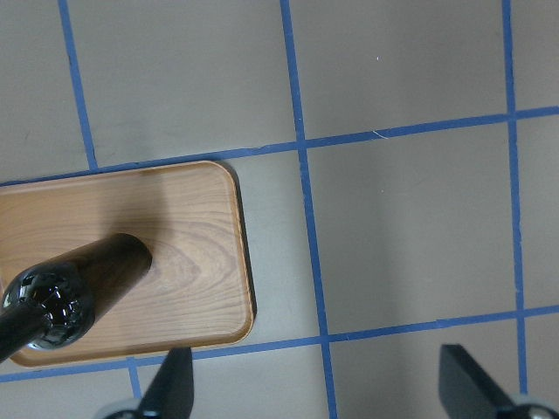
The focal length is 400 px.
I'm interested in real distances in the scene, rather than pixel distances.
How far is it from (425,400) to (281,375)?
18.7 cm

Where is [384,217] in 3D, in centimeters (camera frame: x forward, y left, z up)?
(48.2, -12.2, -0.8)

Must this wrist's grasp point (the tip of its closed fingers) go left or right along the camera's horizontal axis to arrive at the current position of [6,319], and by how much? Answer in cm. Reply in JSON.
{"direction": "left", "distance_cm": 19.7}

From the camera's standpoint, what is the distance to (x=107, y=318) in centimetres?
50.0

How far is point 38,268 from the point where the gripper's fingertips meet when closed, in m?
0.256

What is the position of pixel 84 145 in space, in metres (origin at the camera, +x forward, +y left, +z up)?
(0.470, 0.229, 0.076)

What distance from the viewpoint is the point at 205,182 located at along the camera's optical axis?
18.72 inches

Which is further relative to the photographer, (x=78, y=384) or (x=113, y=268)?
(x=78, y=384)

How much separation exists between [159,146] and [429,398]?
0.458 meters

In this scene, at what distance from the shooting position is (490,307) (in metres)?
0.498

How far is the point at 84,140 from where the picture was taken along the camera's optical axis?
47.0 centimetres

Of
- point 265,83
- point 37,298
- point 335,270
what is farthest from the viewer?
point 335,270

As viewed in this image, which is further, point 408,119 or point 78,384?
point 78,384

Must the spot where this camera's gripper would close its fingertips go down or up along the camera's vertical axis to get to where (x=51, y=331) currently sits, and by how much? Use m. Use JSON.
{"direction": "down", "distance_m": 0.032}

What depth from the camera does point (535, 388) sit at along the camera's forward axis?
513 mm

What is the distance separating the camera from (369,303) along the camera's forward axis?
0.498 m

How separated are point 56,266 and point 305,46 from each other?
335 millimetres

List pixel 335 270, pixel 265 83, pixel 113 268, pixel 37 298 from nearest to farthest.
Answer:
pixel 37 298 → pixel 113 268 → pixel 265 83 → pixel 335 270

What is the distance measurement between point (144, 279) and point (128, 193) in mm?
106

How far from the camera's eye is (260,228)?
0.484 meters

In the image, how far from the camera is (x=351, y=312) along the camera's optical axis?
1.638ft

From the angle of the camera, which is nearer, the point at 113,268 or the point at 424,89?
the point at 113,268

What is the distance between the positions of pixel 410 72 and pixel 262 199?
222 mm

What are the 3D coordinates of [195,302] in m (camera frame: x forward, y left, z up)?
(0.496, 0.106, -0.112)

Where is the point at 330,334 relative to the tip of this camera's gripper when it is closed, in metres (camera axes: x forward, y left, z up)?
(0.343, -0.048, -0.096)

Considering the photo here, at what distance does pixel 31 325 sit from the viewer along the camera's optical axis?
28.2cm

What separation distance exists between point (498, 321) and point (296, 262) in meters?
0.261
